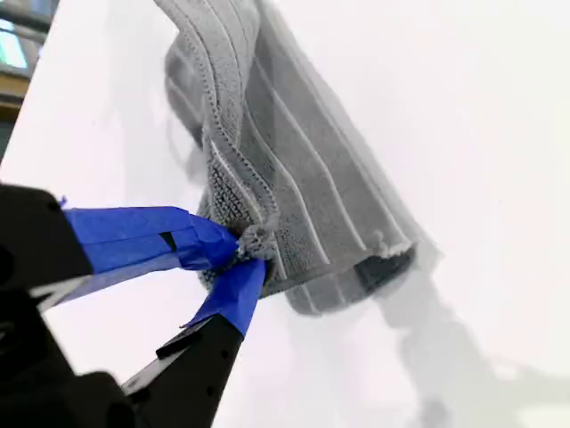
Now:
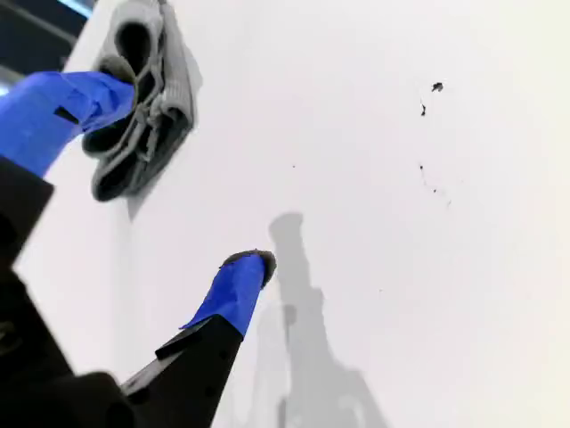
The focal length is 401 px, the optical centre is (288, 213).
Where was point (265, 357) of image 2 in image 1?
[543, 371]
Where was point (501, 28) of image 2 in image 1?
out of view
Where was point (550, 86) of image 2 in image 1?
out of view
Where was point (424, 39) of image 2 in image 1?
out of view
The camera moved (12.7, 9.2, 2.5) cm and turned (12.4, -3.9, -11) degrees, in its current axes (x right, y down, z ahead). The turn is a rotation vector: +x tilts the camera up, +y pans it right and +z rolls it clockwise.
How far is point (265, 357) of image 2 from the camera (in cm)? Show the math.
Match in image 1: (543, 371)
Lens distortion: small
Without the rotation = (543, 371) rotated by (-12.4, 3.9, 11) degrees = (571, 555)
Parallax in x = 571 − 265 = 306 px
Pixels from centre = 571 − 288 = 283 px
Depth = (focal length × move right − pixels from centre × move ahead) / parallax = (401 × 12.7 − 283 × 2.5) / 306 = (5092.7 − 707.5) / 306 = 4385.2 / 306 = 14.3 cm
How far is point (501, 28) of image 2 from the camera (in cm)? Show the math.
Match in image 1: out of view, so can't triangulate
Depth by eye ≈ 11.8 cm
